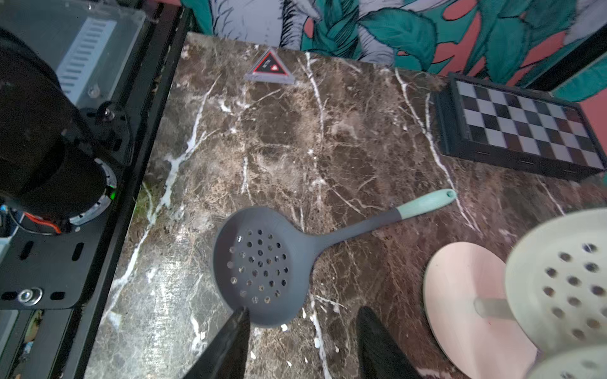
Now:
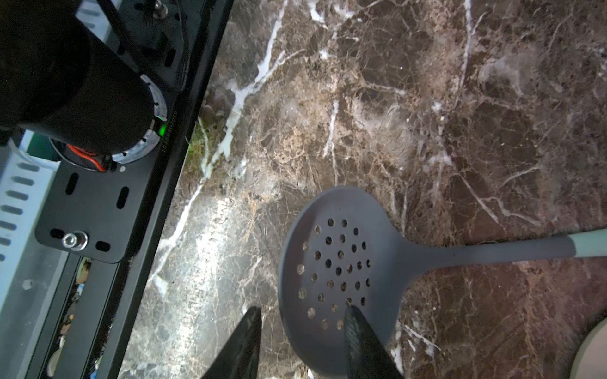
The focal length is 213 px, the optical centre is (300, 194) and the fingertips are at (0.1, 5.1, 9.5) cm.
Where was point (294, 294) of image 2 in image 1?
[227, 282]
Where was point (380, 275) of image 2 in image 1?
[293, 263]
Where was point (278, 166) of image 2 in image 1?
[209, 205]
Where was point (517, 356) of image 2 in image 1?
[391, 295]
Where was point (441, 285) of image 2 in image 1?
[334, 260]
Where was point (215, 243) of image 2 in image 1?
[162, 272]
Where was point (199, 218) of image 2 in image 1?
[148, 255]
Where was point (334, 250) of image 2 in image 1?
[255, 250]
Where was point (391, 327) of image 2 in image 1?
[307, 299]
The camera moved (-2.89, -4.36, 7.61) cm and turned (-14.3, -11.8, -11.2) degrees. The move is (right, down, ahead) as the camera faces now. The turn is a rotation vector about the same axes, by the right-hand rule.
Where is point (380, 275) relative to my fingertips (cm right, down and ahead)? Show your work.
Same point in image 1: (293, 263)
Lens distortion: small
Corrected for the turn = (293, 263) rotated by (14.3, 11.8, 11.2) degrees = (329, 210)
Disparity in y = 210 - 275 = -65 px
Pixels from centre = 210 - 194 = 16 px
Depth = (focal length · move down - pixels from centre · move ahead) / disparity = (213 · (-4.36) - 16 · 7.61) / (-65) = (-928.68 - 121.76) / (-65) = -1050.44 / (-65) = 16.2 cm
Right of the camera ≈ 6.1 cm
Down from the camera ≈ 5.7 cm
From the fingertips = (right, down, depth) - fingertips = (6.1, 5.7, 16.2) - (0.1, 5.1, 9.5) = (6.0, 0.6, 6.7) cm
Between the fingers? no
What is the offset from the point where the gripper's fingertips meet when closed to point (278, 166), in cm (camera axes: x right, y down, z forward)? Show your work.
Same point in image 1: (209, 205)
Lens distortion: small, but non-square pixels can throw off triangulation
Depth ≈ 17.2 cm
Right of the camera ≈ -1.8 cm
Down from the camera ≈ -2.1 cm
From the fingertips = (right, down, depth) - fingertips = (-1.8, -2.1, 17.2) - (0.1, 5.1, 9.5) = (-1.9, -7.2, 7.7) cm
Between the fingers? no
